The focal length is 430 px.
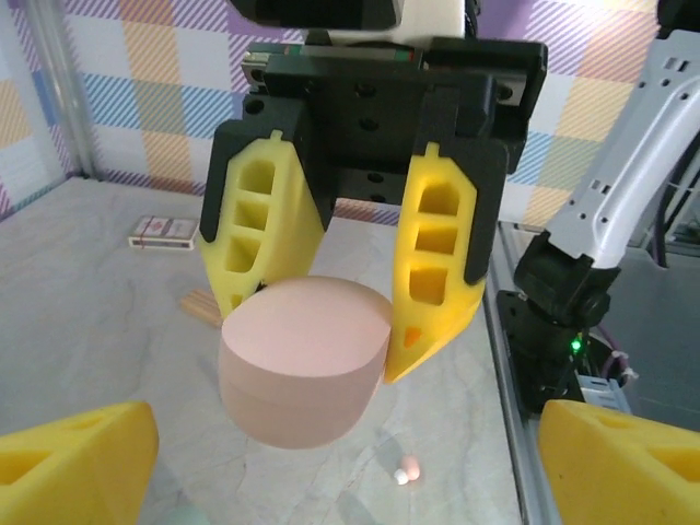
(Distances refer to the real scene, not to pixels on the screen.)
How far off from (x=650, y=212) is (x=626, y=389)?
36.3 centimetres

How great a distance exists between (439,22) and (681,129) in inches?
12.80

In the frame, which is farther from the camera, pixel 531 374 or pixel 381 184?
pixel 531 374

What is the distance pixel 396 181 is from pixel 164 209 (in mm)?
622

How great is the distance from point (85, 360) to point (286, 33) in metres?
0.532

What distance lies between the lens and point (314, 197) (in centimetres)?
15.6

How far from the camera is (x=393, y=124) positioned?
0.465 feet

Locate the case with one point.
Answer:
[304, 374]

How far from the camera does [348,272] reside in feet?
1.993

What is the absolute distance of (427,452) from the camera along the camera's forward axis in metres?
0.394

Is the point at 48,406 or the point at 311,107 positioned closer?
the point at 311,107

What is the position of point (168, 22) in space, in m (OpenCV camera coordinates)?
(-0.275, -0.380, 0.669)

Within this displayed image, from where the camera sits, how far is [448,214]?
12.3cm

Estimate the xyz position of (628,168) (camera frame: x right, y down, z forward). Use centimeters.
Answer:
(24.2, -8.1, 36.1)

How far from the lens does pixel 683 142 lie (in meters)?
0.346

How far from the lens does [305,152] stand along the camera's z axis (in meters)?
0.140

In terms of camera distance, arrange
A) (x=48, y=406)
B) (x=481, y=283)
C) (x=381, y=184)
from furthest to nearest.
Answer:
1. (x=48, y=406)
2. (x=381, y=184)
3. (x=481, y=283)

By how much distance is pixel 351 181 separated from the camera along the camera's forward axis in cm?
17.5
